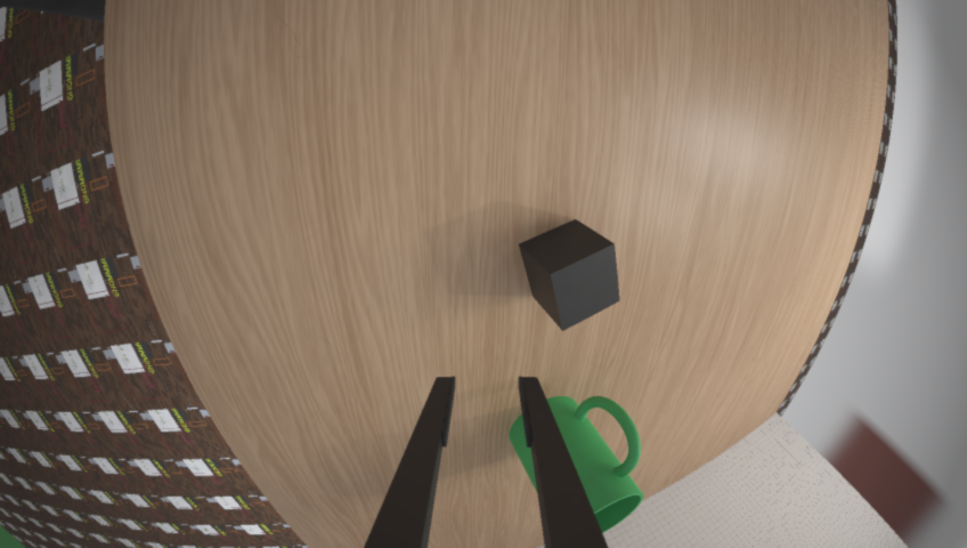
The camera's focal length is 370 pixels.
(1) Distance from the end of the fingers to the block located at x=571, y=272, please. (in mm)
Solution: 86mm
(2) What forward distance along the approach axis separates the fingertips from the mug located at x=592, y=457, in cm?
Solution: 8.5cm
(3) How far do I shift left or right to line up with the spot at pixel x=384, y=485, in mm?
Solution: Left by 94mm
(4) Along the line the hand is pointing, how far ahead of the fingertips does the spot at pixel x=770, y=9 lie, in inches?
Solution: 5.3in
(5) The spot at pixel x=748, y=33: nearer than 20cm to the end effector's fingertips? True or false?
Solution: False
